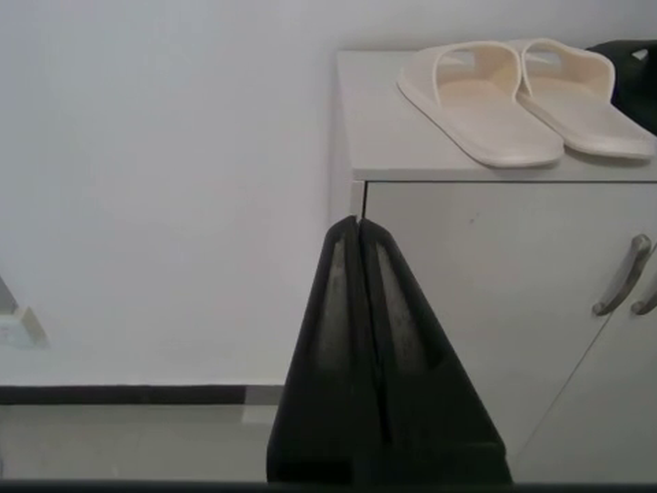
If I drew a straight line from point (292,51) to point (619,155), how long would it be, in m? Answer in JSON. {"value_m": 0.411}
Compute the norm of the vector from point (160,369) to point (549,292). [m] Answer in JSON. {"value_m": 0.832}
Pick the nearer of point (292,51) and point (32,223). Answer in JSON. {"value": "point (292,51)"}
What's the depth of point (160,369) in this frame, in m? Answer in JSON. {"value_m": 0.978}
